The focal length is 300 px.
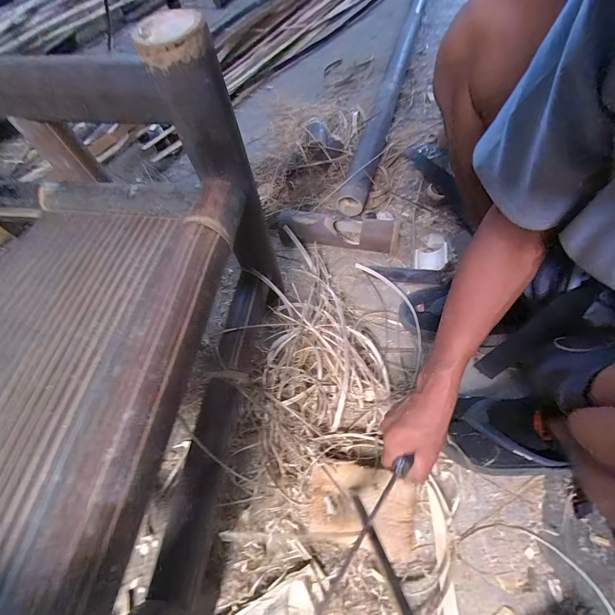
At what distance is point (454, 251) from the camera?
72.6cm

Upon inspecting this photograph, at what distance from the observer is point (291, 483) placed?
524 millimetres

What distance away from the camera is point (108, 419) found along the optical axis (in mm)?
262

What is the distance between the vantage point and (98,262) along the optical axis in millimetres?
367

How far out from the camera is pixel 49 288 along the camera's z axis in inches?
13.73

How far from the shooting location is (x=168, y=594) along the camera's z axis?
381 millimetres

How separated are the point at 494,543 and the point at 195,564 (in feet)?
1.490

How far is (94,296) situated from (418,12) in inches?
62.73

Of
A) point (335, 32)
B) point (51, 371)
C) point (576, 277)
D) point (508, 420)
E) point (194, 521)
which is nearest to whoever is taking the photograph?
point (51, 371)

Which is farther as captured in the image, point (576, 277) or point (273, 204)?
point (273, 204)

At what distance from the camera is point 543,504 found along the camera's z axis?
0.482 metres

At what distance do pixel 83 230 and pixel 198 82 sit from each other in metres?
0.242

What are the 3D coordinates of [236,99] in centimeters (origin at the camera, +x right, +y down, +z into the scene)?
(-24.7, -72.5, 104.2)

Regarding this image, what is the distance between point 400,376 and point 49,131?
2.230 ft

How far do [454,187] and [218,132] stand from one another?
2.135 feet

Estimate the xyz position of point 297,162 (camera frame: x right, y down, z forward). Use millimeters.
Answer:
(-27, -398, 816)

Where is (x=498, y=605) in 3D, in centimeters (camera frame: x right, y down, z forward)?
(27.7, 43.3, 43.4)

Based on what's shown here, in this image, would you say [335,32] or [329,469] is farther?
[335,32]

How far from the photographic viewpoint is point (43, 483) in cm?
25.6

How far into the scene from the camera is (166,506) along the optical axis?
1.710ft

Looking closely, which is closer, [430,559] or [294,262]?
[430,559]

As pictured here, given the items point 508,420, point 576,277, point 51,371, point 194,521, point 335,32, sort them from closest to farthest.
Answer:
1. point 51,371
2. point 576,277
3. point 194,521
4. point 508,420
5. point 335,32

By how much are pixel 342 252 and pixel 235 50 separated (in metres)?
0.941
